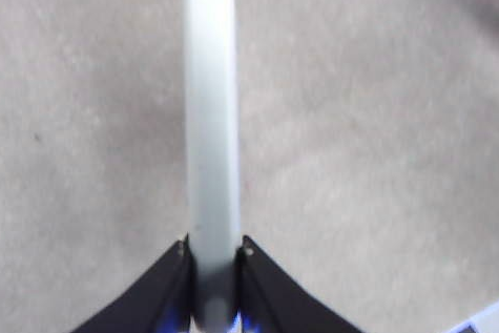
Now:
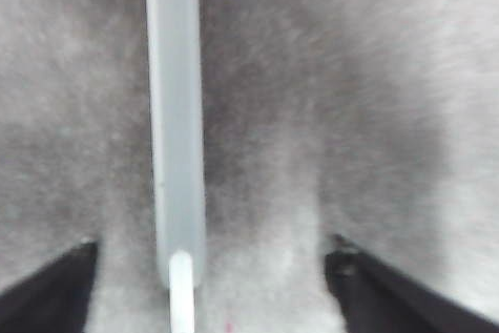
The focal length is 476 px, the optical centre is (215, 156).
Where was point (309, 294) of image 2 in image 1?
[274, 167]
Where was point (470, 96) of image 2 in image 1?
[312, 80]
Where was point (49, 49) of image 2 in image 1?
[150, 103]
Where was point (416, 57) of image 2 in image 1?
[287, 71]
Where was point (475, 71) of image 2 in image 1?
[312, 71]
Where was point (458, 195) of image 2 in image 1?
[320, 116]
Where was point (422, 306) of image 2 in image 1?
on the gripper
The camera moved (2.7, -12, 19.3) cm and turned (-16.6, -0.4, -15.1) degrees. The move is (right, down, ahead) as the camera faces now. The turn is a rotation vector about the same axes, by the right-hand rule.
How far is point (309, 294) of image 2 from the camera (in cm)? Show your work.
Same point in image 1: (274, 167)
Lens distortion: small
Corrected for the turn = (274, 167) rotated by (16.6, 0.4, 15.1) degrees = (293, 44)
Parallax in y = 44 − 294 = -250 px
Pixels from centre = 44 − 156 = -112 px
Depth = (focal length × move down − pixels from centre × move ahead) ÷ parallax = (476 × (-12) − (-112) × 19.3) ÷ (-250) = (-5712 − (-2161.6)) ÷ (-250) = -3550.4 ÷ (-250) = 14.2 cm
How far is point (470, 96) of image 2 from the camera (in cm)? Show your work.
Same point in image 1: (312, 80)
Lens distortion: small
Corrected for the turn = (312, 80) rotated by (16.6, 0.4, 15.1) degrees = (361, -39)
Parallax in y = -39 − 96 = -135 px
Pixels from centre = -39 − 156 = -195 px
Depth = (focal length × move down − pixels from centre × move ahead) ÷ parallax = (476 × (-12) − (-195) × 19.3) ÷ (-135) = (-5712 − (-3763.5)) ÷ (-135) = -1948.5 ÷ (-135) = 14.4 cm
